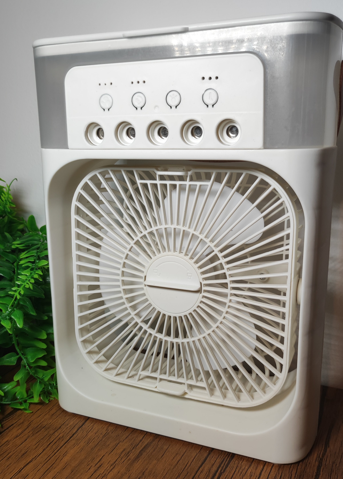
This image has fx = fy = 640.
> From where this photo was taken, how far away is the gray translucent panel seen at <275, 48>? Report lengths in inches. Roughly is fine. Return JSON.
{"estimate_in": 12}
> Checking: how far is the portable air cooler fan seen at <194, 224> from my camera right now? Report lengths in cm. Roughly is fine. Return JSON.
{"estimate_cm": 36}
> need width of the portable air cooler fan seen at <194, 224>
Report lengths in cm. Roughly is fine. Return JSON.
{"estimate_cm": 16}
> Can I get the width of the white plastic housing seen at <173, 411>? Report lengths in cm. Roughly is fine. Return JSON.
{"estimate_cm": 18}
